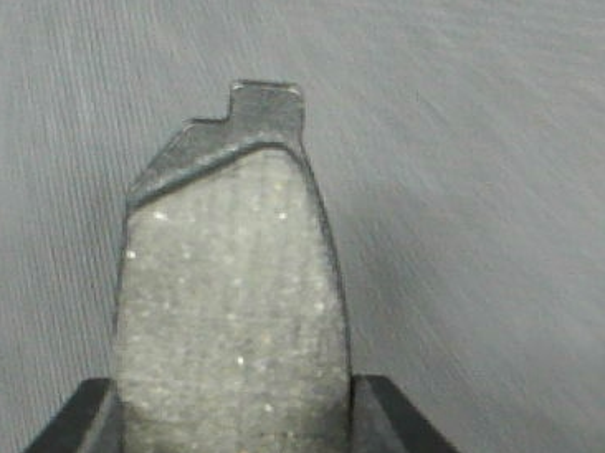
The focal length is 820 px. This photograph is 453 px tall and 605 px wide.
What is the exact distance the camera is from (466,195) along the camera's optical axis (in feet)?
0.53

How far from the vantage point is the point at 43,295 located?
0.18m

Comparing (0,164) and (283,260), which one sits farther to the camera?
(0,164)

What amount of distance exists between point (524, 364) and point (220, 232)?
7.8 cm

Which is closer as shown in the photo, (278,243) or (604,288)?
(278,243)

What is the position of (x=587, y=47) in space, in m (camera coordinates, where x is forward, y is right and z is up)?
(0.157, 0.052, 0.033)

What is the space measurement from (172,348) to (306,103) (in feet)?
0.22

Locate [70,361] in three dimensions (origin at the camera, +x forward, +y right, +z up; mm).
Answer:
(176, -51, -30)

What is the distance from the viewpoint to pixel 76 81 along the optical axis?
0.17 meters

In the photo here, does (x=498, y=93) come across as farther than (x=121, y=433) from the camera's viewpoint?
Yes

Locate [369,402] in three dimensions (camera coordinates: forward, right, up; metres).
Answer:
(0.114, 0.009, -0.024)

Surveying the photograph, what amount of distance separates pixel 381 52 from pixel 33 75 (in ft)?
0.24

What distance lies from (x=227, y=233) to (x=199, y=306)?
0.037 feet

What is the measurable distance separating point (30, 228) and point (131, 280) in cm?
6.8

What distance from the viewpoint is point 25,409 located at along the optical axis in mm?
179

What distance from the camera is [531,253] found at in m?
0.16

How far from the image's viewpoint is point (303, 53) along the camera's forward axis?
0.534ft

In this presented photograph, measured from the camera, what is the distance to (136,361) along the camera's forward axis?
0.379 feet

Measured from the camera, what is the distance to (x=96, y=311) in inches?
6.87

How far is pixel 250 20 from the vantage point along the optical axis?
0.16 metres

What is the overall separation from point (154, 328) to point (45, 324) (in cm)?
7.0
